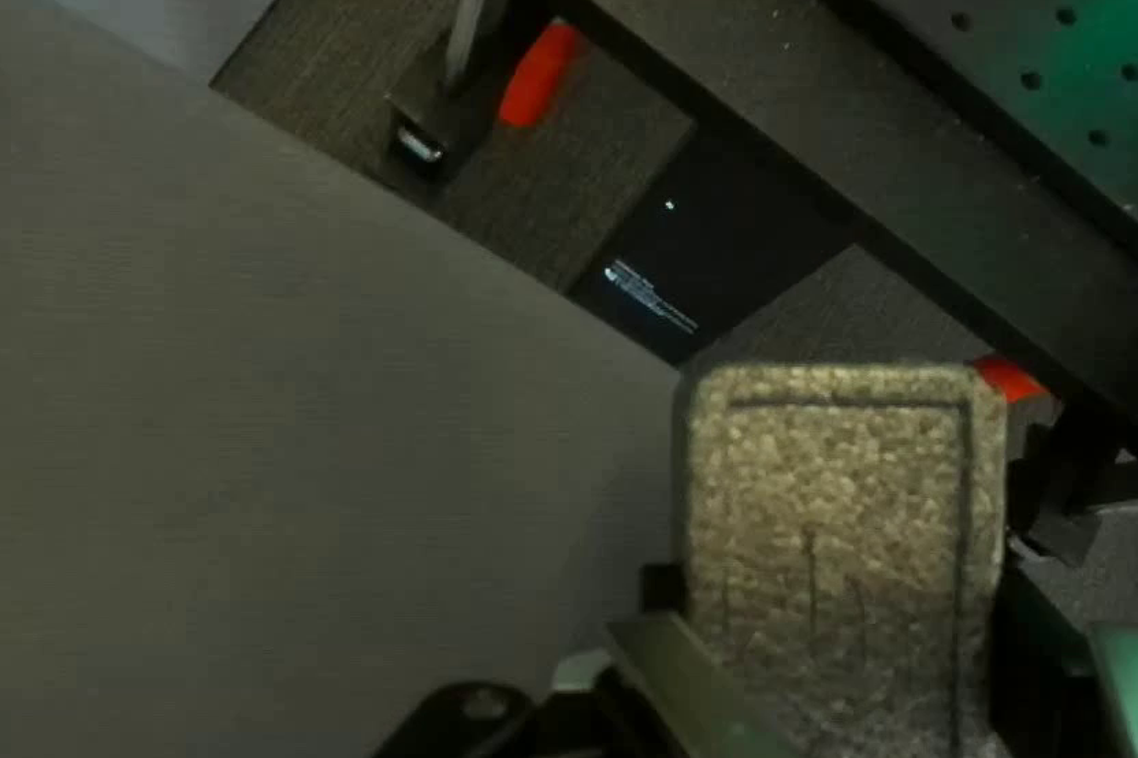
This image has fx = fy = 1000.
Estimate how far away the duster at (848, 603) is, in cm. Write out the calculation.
Actual size ≈ 4.8 cm
Endpoints: (686, 600), (992, 606)
Size in pixels = sqrt((992 - 686)^2 + (606 - 600)^2) = 306 px
Depth = focal length * actual size / size in pixels = 1000 * 4.8 / 306 = 15.7 cm
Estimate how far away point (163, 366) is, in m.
0.206
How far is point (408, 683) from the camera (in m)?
0.211
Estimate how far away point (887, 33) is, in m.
0.275
